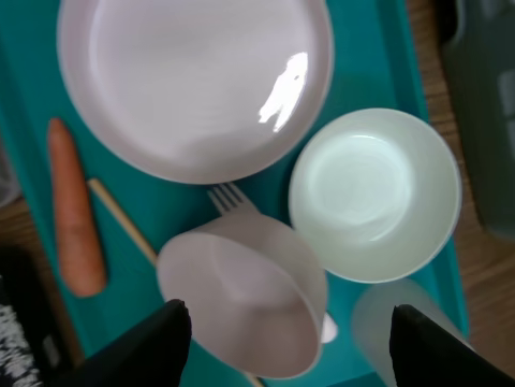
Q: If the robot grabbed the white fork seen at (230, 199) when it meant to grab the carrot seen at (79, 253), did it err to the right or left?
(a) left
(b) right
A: b
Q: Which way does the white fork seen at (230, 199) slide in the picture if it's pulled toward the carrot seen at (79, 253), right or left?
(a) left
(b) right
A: a
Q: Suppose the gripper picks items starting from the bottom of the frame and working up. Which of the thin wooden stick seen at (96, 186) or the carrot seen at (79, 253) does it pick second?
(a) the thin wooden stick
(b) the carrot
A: a
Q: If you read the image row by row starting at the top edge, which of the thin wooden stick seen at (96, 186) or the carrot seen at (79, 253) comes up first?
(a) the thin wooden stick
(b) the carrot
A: a
